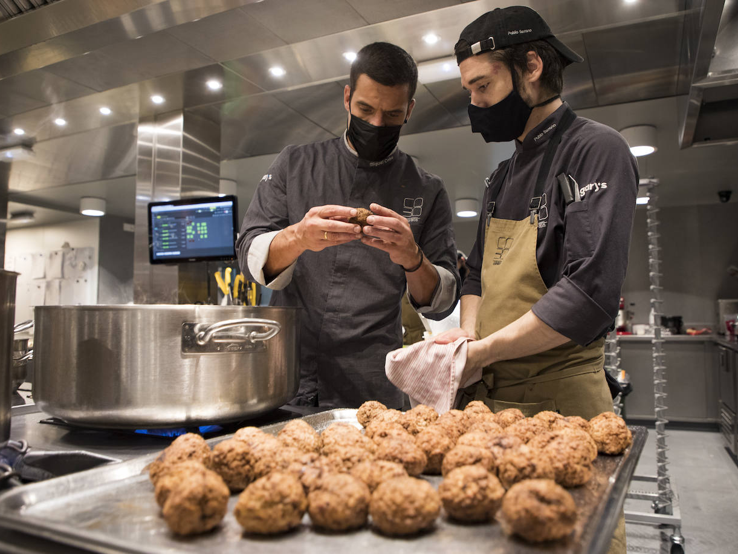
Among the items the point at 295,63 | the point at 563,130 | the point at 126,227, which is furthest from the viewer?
the point at 126,227

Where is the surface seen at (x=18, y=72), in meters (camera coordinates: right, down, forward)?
(-2.00, -1.16, 3.04)

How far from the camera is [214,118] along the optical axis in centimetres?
410

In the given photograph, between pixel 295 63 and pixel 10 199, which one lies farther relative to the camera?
pixel 10 199

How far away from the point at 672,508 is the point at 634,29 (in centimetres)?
258

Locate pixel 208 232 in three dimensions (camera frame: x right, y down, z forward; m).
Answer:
(-0.91, -0.25, 3.04)

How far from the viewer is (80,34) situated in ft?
8.50

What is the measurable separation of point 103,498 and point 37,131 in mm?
4633

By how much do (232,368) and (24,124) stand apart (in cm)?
418

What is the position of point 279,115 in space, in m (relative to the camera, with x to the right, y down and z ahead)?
(-0.70, -1.26, 4.15)

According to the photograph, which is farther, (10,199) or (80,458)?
(10,199)

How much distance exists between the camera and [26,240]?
8.80 m

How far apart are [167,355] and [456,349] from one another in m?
0.56

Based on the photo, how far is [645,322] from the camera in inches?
337

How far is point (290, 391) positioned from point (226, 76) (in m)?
2.76

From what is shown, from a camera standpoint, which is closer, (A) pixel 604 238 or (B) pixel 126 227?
(A) pixel 604 238

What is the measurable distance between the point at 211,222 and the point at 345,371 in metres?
1.89

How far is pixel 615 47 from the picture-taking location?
2963mm

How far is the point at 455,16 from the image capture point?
8.23 feet

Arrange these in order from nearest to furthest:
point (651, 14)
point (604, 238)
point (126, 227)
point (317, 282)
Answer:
point (604, 238) < point (317, 282) < point (651, 14) < point (126, 227)

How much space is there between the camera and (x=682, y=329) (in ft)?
25.1

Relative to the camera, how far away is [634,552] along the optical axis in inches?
109

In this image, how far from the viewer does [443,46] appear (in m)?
2.88
